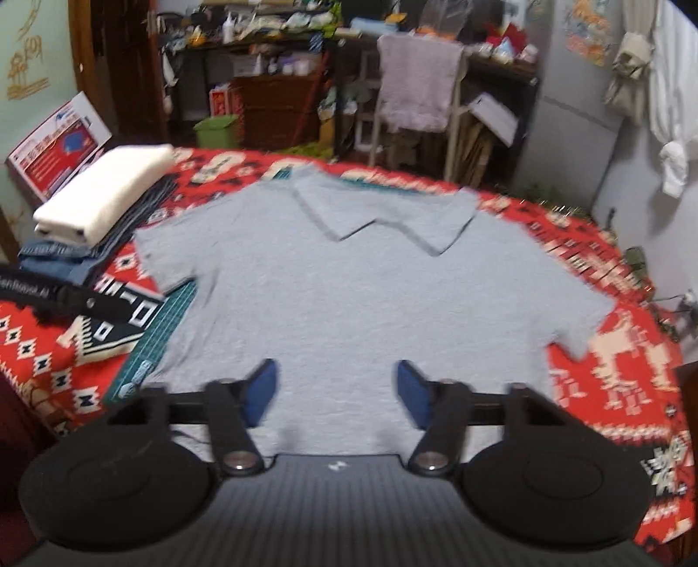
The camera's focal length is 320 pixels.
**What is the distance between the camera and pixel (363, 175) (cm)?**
52.6

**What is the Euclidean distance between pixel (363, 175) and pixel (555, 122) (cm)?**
131.6

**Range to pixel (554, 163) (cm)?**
127.6

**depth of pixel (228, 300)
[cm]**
30.5

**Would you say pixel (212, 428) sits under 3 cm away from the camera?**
no

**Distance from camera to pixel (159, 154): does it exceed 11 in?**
yes

